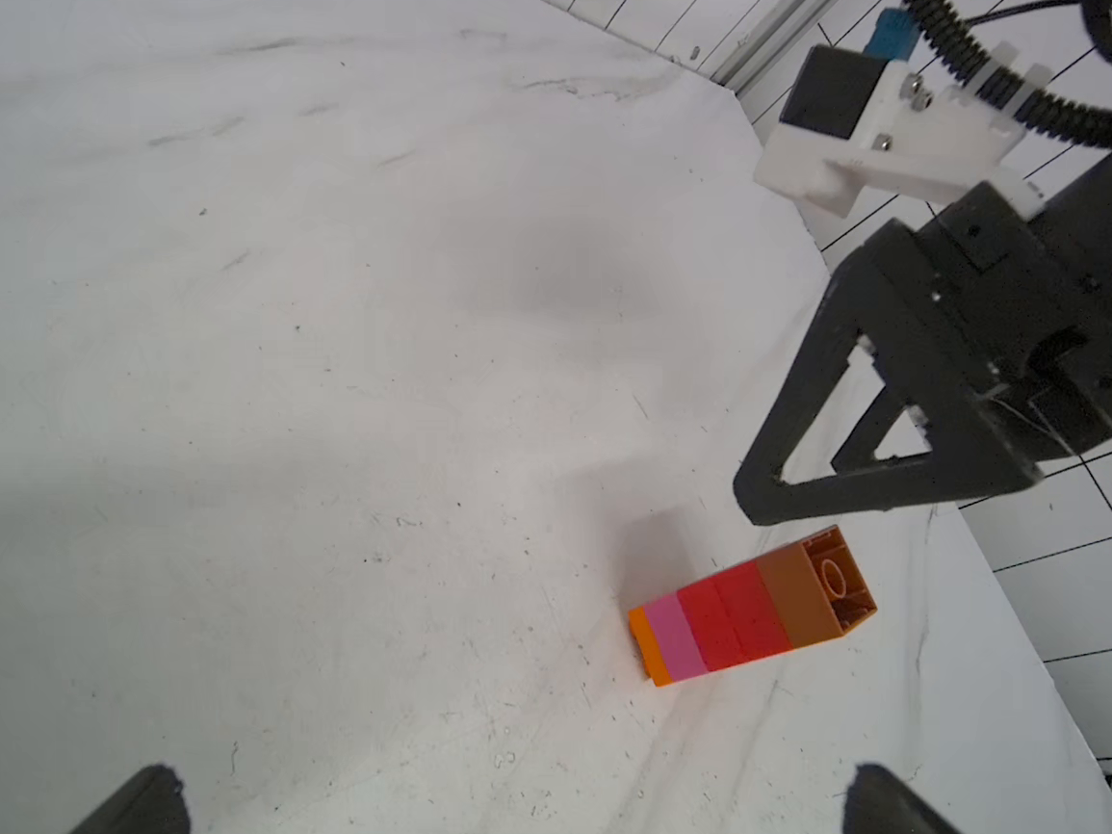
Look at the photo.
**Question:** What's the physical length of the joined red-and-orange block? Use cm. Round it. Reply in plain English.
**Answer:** My estimate is 9 cm.

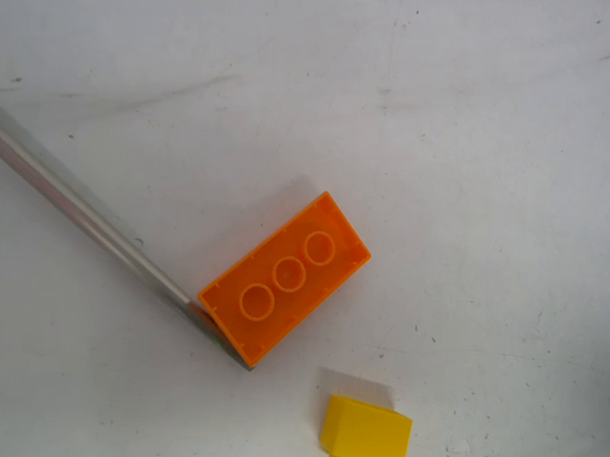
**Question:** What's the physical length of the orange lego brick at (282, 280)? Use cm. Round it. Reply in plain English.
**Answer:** My estimate is 6 cm.

